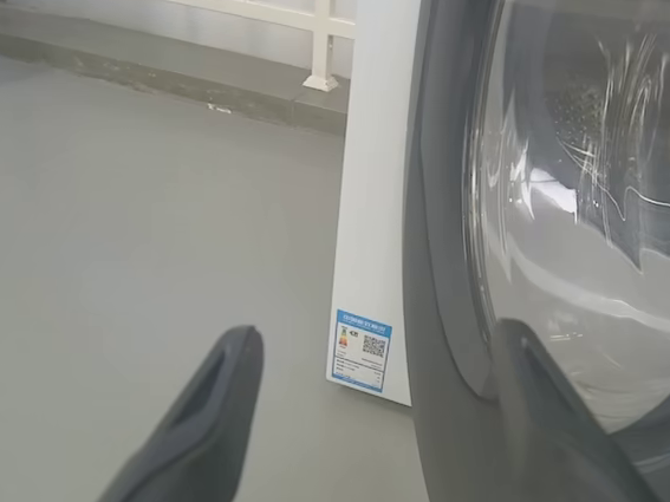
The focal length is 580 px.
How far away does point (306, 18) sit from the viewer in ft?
4.124

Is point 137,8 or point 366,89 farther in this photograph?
point 137,8

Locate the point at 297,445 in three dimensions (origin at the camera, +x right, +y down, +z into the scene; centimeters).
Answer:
(-4.0, 21.3, 65.0)

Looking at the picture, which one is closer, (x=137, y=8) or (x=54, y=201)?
(x=54, y=201)

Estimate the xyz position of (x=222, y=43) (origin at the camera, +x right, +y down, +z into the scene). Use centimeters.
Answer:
(-28.2, -52.5, 149.7)

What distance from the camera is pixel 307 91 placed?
1347 millimetres

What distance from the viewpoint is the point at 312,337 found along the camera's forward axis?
0.791 metres

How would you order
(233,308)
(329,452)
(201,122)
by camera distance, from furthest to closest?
(201,122) > (233,308) > (329,452)

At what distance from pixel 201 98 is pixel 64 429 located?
38.36 inches

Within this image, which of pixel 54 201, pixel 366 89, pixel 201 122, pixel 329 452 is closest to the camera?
pixel 366 89

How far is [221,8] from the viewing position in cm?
134.2

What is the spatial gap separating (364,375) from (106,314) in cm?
36.3

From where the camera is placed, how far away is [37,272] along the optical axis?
866mm

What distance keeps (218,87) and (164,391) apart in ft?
2.912

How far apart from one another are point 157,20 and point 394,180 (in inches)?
48.74

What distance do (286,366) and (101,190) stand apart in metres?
0.538

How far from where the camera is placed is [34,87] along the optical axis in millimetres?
1446

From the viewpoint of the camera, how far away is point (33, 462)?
2.027 ft

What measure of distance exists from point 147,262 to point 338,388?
36.9cm

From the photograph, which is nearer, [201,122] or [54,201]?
[54,201]

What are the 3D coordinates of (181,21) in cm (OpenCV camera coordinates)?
(-38.7, -58.1, 150.6)

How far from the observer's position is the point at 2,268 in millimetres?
866

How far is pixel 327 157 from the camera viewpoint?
1252 mm
